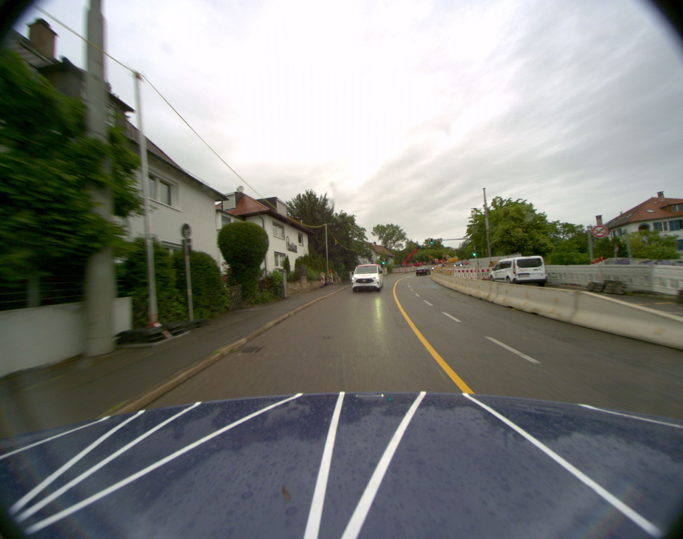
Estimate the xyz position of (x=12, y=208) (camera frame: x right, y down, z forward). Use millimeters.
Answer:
(-4813, -933, 3493)

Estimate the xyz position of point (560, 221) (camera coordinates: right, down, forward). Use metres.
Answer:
(50.06, -11.55, 55.21)

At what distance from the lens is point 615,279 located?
1019cm

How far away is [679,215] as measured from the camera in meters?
37.5

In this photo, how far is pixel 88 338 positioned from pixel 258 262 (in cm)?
641

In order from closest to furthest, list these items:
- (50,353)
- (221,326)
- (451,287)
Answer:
1. (50,353)
2. (221,326)
3. (451,287)

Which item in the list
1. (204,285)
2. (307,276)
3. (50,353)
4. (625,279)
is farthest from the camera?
(307,276)

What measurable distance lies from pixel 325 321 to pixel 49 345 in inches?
234

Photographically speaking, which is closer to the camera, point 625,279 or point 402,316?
point 402,316

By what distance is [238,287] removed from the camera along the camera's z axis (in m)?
10.3

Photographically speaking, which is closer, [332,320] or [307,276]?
[332,320]

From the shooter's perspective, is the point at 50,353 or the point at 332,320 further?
the point at 332,320

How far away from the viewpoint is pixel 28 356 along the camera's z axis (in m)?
3.84

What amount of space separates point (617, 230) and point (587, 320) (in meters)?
58.6

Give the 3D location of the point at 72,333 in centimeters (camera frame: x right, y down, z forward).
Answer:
(-499, 113, 443)

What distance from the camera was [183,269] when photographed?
7200 millimetres

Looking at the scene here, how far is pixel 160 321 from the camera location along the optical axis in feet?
20.4

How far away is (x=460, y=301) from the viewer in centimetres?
1129

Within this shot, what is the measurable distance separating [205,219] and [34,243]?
9.30m

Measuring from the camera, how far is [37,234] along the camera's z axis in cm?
381

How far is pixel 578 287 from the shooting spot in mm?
12574

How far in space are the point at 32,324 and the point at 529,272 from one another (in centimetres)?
1857

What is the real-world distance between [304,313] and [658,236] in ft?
197
